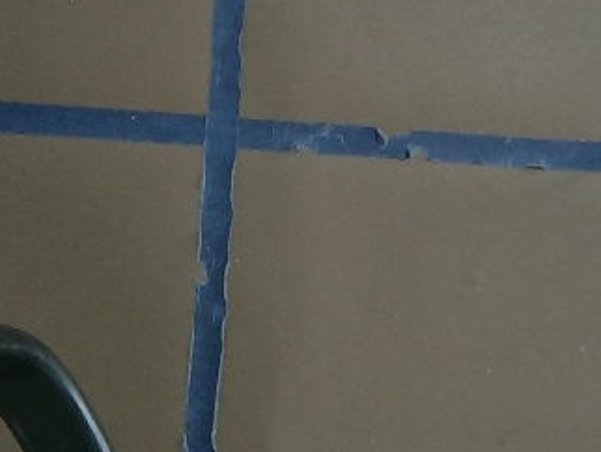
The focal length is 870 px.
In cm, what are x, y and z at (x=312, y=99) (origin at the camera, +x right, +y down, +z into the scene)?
(0.4, -4.0, 27.4)

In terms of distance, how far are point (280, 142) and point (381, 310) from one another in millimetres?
61

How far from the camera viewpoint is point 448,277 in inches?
10.49

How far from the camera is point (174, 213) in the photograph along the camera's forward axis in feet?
0.877

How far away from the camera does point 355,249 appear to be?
0.267 m

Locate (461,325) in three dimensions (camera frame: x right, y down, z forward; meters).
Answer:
(0.050, 0.031, 0.264)

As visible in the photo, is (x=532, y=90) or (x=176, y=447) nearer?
(x=176, y=447)

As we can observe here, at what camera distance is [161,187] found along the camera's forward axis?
0.269 meters

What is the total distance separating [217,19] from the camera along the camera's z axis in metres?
0.277

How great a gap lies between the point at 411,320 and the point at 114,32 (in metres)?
0.129

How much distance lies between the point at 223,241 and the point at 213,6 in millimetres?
76

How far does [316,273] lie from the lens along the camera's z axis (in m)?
0.265

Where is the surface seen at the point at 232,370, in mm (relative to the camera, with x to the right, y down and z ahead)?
(-20, 43, 260)

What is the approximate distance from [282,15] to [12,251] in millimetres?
111

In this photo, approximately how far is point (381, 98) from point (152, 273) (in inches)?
3.55

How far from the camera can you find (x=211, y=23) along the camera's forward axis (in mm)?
277

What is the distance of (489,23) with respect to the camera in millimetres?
280

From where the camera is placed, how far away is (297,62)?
0.906 feet

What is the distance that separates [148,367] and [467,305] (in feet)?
0.324
